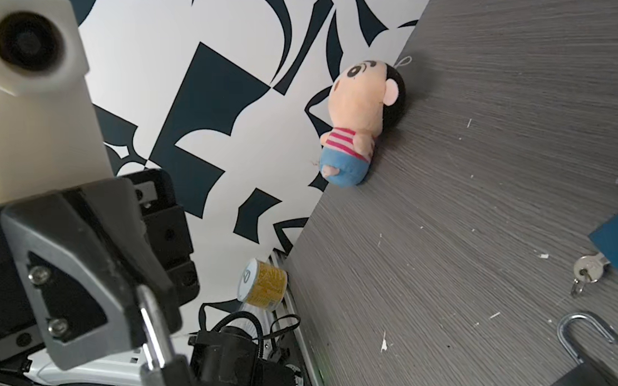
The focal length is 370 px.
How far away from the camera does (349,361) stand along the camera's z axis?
1.424 feet

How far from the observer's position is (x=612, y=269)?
252mm

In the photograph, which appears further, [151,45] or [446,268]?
[151,45]

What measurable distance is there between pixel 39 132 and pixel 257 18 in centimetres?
53.7

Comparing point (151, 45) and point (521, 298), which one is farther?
point (151, 45)

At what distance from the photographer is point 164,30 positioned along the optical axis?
1.957 feet

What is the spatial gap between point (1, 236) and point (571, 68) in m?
0.424

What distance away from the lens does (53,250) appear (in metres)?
0.123

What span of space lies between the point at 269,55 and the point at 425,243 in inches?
16.28

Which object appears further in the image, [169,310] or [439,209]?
[439,209]

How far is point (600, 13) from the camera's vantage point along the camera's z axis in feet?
1.141

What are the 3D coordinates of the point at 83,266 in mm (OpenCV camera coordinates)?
(-72, 22, 115)

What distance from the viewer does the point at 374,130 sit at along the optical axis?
539 mm

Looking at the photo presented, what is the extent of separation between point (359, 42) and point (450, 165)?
34.7 centimetres

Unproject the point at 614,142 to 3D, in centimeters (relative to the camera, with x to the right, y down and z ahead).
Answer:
(22.5, -3.4, 28.8)

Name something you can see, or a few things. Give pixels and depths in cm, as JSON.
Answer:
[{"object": "held padlock", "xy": [157, 339], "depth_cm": 10.0}]

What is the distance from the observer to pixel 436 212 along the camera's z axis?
16.32 inches

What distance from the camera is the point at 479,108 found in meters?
0.426
